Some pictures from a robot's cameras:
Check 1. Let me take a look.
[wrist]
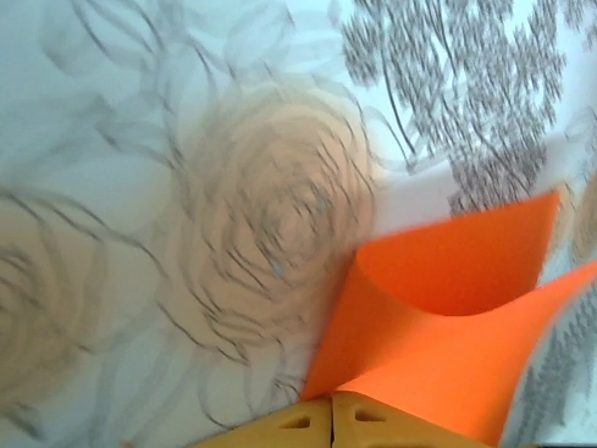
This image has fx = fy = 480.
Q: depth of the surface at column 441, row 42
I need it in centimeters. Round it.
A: 9cm
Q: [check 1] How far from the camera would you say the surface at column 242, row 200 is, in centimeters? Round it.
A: 7cm
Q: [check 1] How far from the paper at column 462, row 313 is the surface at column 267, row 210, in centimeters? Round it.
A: 7cm
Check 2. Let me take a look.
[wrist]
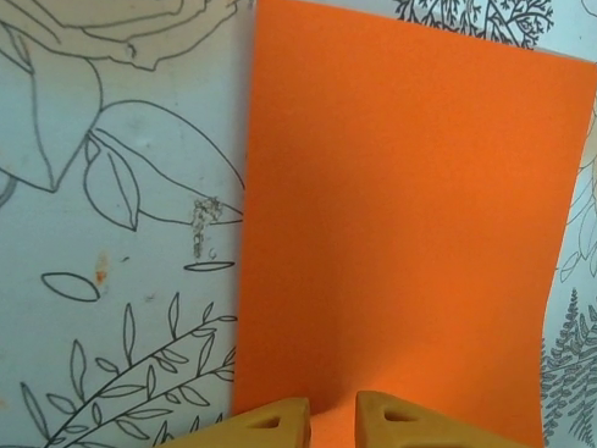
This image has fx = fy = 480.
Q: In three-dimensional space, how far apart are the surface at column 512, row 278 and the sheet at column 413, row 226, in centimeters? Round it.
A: 4cm
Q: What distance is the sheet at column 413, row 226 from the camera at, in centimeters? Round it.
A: 9cm
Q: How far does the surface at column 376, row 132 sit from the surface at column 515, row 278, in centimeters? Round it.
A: 6cm
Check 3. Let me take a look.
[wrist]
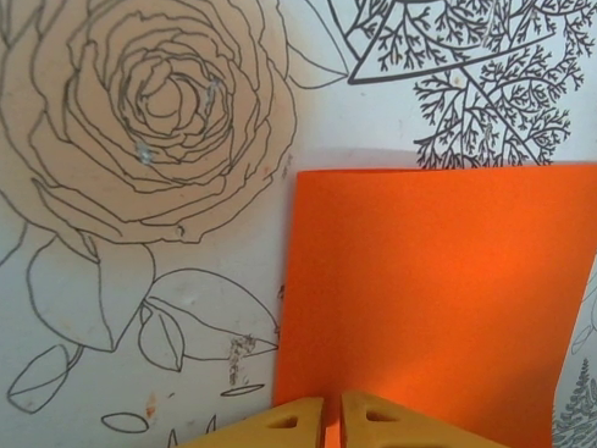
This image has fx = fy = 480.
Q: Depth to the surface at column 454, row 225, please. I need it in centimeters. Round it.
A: 9cm
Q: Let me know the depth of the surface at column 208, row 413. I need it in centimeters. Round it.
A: 8cm
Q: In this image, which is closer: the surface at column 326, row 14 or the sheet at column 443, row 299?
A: the surface at column 326, row 14
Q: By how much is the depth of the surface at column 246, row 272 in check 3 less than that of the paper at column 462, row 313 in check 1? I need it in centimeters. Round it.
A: 5cm
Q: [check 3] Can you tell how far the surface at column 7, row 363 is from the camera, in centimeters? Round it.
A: 6cm
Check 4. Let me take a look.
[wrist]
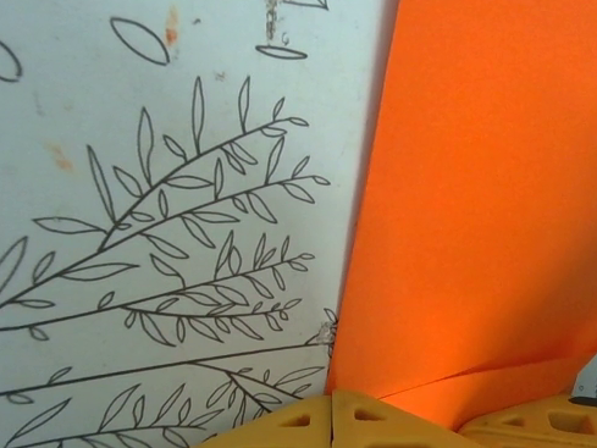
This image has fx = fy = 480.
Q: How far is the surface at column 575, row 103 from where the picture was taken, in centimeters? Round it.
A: 10cm
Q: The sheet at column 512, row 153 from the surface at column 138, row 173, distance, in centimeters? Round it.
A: 7cm
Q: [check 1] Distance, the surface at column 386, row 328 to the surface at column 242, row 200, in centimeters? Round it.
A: 5cm
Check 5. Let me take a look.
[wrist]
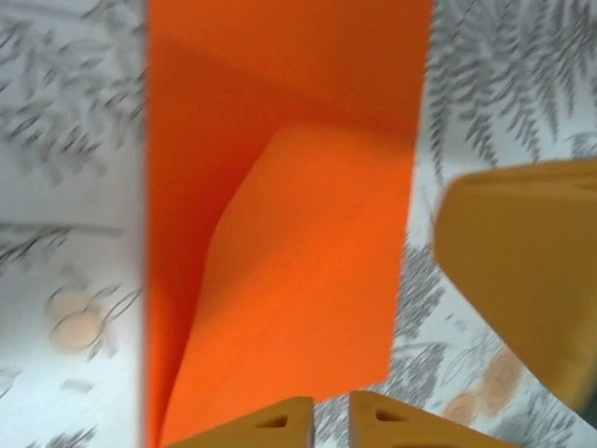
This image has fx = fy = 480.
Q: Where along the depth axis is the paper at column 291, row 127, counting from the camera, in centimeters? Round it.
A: 14cm
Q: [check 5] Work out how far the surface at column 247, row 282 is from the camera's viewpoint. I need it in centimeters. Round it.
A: 14cm
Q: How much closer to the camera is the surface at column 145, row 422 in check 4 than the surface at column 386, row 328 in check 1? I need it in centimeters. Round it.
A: 2cm
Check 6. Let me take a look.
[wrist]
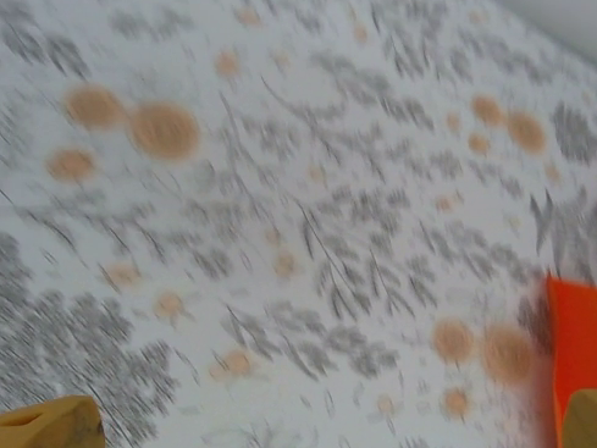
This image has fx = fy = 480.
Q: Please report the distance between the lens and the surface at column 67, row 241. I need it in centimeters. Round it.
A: 25cm
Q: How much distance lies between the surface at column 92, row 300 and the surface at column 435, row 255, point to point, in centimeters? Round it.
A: 21cm
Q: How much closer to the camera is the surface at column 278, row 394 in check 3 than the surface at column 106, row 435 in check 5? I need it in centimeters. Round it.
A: 4cm
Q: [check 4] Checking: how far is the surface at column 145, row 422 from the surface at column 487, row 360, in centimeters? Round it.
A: 8cm
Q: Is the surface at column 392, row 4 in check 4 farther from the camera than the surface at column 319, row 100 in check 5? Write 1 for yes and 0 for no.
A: 0
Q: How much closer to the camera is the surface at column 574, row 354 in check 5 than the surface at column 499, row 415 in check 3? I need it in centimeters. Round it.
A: 5cm
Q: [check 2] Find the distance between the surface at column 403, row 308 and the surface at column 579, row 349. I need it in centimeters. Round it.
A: 10cm
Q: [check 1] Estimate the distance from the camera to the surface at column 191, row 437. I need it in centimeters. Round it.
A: 7cm
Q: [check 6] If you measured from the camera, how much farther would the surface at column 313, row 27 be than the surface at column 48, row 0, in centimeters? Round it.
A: 6cm
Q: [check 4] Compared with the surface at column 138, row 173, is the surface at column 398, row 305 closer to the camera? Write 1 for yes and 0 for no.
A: 0
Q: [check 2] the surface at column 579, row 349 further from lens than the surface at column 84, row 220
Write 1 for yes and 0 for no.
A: 1
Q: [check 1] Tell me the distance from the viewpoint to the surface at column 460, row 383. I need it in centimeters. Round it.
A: 13cm
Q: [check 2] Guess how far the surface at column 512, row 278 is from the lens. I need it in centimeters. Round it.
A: 12cm
